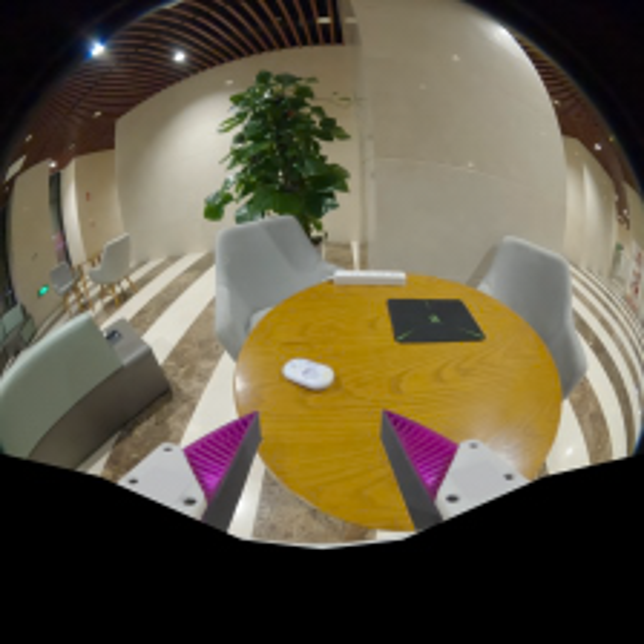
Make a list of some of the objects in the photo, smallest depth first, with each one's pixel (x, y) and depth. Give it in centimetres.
white computer mouse: [311, 375], 46.7 cm
black mouse pad: [412, 320], 63.3 cm
white rectangular box: [343, 277], 82.6 cm
gray chair: [265, 263], 132.3 cm
green potted plant: [274, 162], 137.5 cm

